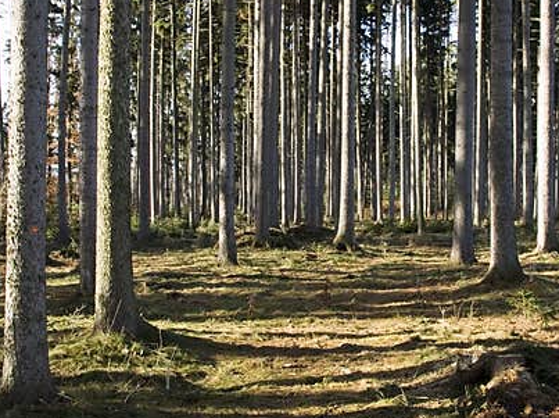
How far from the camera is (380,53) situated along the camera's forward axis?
115 ft

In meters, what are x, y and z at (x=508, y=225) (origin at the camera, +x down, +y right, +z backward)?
(0.30, 3.98, -11.52)

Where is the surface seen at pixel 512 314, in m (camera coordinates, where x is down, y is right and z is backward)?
(1.58, 3.50, -9.86)

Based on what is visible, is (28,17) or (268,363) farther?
(268,363)

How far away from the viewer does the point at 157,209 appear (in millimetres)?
33967

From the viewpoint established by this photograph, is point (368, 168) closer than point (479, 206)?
No

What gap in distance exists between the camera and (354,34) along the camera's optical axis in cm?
1774

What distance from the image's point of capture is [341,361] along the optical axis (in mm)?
7824

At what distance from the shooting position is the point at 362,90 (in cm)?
4759

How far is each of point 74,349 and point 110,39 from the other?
141 inches

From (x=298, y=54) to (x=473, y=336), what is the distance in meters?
20.9

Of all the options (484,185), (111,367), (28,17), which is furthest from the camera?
(484,185)

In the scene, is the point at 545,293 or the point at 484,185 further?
the point at 484,185

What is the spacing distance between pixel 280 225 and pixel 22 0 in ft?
62.8

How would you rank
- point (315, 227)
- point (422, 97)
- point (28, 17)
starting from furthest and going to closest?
point (422, 97) > point (315, 227) > point (28, 17)

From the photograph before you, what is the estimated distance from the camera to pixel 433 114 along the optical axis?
132 ft

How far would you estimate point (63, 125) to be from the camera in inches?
646

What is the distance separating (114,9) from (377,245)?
13.8 meters

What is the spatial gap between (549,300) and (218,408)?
20.9 ft

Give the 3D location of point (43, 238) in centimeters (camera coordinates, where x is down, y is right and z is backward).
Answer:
(27, -208, -612)

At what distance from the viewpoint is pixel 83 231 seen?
33.4 ft

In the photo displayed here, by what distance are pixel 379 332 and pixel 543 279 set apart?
455cm

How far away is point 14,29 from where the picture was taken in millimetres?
5960
